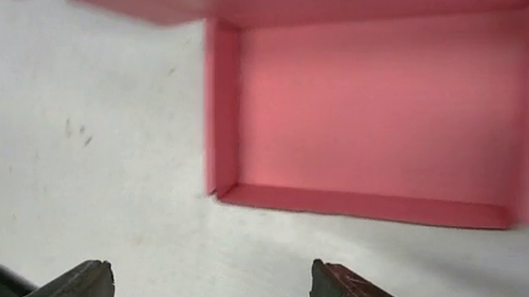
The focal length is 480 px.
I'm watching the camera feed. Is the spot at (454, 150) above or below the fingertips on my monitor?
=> In the image, the spot at (454, 150) is above the fingertips.
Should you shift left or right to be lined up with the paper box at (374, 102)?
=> Should be right.
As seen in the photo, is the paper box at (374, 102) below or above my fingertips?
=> In the photo, the paper box at (374, 102) is above the fingertips.
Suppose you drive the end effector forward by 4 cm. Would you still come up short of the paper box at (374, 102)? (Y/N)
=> Y
